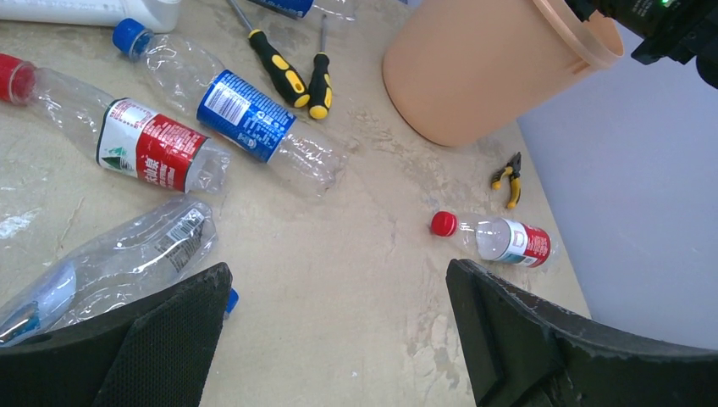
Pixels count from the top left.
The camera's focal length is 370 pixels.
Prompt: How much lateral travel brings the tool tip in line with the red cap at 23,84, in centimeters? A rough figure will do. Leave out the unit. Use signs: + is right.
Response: -24

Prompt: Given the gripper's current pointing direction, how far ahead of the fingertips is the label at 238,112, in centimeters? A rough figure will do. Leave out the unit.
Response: 20

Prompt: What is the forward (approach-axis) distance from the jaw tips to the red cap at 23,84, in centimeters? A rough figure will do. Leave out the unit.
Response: 16

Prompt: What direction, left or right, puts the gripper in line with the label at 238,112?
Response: left

